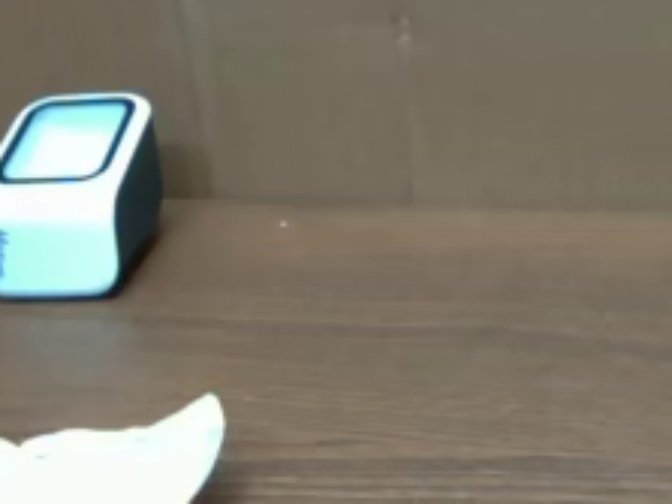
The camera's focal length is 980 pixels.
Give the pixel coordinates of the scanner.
column 64, row 194
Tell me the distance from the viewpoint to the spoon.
I can't answer that: there isn't a spoon in the photo.
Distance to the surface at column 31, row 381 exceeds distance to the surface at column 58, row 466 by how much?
~119 millimetres
